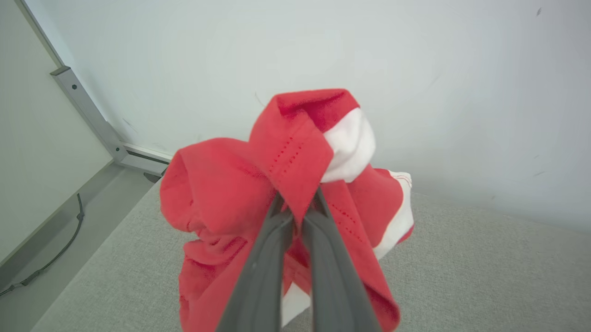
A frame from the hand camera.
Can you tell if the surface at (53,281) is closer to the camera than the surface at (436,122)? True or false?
False
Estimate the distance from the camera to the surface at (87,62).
0.537 m
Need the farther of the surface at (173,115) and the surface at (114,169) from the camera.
The surface at (114,169)
